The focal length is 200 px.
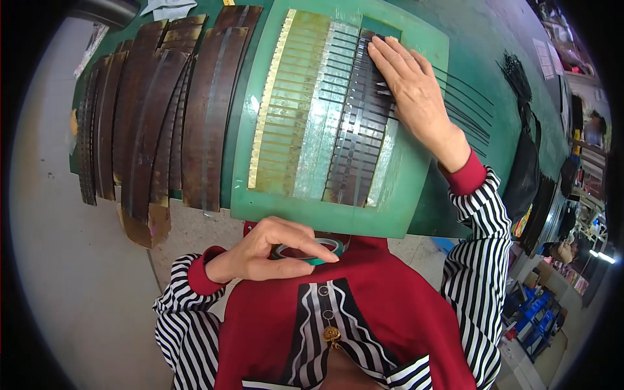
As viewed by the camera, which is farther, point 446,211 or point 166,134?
point 446,211

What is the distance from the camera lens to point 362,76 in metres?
0.23

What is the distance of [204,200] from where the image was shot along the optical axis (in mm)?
258

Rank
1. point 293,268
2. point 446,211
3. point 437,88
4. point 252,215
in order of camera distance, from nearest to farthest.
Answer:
point 293,268 → point 437,88 → point 252,215 → point 446,211

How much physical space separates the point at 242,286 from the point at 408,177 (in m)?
0.29

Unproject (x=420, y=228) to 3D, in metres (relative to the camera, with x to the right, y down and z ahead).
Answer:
(0.200, 0.062, 0.345)

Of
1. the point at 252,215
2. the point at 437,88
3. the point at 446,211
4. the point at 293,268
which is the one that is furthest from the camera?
the point at 446,211

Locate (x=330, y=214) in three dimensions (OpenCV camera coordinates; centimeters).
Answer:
(2.2, 2.7, 30.0)

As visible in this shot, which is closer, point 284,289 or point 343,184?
point 284,289

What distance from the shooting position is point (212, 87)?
0.21 m

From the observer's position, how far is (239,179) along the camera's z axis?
258mm

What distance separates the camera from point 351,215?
306 mm

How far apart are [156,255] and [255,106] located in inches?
55.72

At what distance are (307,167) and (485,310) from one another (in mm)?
318

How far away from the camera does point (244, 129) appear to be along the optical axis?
239mm

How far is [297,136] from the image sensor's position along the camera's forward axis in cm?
25.0

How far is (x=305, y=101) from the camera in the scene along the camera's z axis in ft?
0.77

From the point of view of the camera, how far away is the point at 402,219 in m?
0.32

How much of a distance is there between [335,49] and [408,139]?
0.556ft

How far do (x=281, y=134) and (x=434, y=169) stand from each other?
25.4 centimetres

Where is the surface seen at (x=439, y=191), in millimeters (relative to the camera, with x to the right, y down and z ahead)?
(222, -10, 312)

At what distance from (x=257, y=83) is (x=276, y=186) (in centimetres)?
14.3

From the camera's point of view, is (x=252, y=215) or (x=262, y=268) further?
(x=252, y=215)
